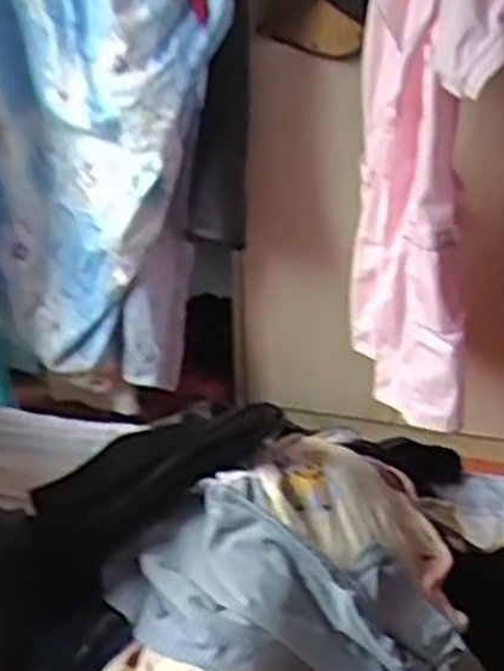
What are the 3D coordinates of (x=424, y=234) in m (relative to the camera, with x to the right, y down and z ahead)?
(0.270, -0.154, 1.498)

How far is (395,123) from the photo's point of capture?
159.5 cm

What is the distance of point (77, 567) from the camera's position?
0.953 m

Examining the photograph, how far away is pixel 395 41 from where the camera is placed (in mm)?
1572

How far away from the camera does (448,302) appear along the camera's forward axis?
4.721 ft

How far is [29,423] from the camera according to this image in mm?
1366

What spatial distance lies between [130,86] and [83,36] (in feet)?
0.520

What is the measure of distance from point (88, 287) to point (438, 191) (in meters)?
0.869

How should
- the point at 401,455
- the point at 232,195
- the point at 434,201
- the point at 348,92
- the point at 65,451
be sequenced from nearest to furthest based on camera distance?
the point at 401,455, the point at 65,451, the point at 434,201, the point at 348,92, the point at 232,195

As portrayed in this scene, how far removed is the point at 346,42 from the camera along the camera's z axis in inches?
71.69

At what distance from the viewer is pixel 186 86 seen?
6.037ft

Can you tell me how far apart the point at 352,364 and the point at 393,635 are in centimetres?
130.2

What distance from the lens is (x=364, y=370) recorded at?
2056 millimetres

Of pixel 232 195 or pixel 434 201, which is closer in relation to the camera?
pixel 434 201

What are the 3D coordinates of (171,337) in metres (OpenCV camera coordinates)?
(-0.173, 0.008, 2.088)

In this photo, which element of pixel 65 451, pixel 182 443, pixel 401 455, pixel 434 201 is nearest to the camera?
pixel 182 443

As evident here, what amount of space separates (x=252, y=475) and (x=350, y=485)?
99mm

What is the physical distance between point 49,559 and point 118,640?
135 mm

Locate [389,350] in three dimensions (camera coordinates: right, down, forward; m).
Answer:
(0.241, 0.027, 1.651)

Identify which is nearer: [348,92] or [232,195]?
[348,92]

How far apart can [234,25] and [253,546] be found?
126.0 centimetres

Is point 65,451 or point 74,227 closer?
point 65,451

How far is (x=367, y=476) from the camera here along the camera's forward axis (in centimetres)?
96.7
